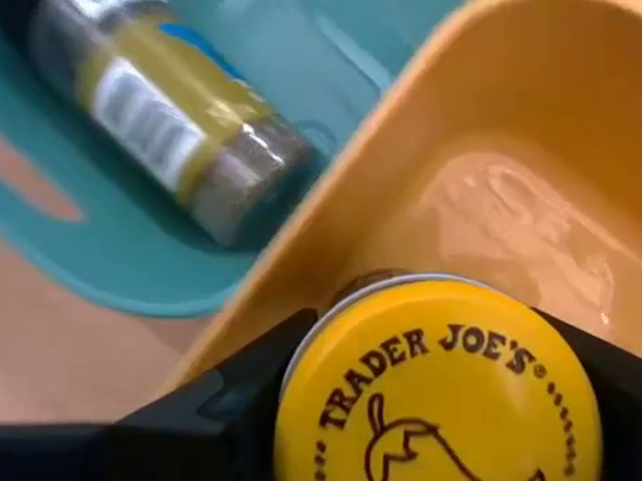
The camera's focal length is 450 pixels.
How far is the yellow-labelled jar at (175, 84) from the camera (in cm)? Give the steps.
Physical span ~ 4.1 cm
Edges: (119, 144), (211, 47)
Span in pixels = sqrt((211 - 119)**2 + (144 - 47)**2) = 134 px
Distance from the camera = focal length * physical span / span in pixels = 450 * 4.1 / 134 = 13.8 cm
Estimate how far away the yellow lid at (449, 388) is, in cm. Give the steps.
Physical span ~ 4.7 cm
Edges: (280, 388), (592, 388)
Span in pixels = 592 - 280 = 312 px
Distance from the camera = focal length * physical span / span in pixels = 450 * 4.7 / 312 = 6.8 cm
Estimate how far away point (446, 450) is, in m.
0.067
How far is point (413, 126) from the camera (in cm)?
12.0
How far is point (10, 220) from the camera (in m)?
0.101
